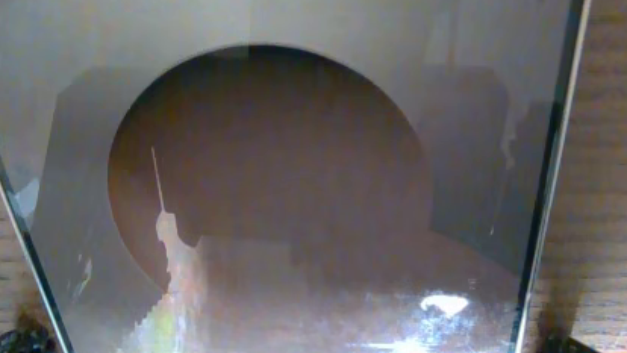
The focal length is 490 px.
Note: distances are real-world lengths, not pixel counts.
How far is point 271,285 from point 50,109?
0.145 feet

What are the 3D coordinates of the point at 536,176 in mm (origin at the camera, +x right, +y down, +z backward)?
(34, 0, -75)

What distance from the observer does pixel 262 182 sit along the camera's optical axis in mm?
76

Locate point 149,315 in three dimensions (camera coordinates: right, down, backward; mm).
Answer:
(-30, 25, -88)

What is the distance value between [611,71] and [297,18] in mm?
45

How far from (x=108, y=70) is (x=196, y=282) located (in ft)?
0.124

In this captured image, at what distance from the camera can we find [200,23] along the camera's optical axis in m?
0.065

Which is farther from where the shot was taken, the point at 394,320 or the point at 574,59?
the point at 394,320

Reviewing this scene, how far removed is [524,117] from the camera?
0.232 ft

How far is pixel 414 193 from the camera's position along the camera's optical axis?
3.01 inches

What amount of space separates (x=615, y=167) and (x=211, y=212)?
6.3 cm

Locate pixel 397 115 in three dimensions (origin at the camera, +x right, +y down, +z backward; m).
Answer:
(0.012, -0.009, -0.071)

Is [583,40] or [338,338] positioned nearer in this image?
[583,40]

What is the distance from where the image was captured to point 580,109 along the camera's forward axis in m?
0.072

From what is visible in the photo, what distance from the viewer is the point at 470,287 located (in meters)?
0.084

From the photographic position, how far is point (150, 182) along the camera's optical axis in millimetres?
76

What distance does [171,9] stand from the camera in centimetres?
6.4

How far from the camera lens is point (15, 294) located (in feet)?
0.287

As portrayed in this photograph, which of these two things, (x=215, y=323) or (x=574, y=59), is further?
(x=215, y=323)

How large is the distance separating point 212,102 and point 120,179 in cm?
2.0

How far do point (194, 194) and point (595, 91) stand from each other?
0.200 ft
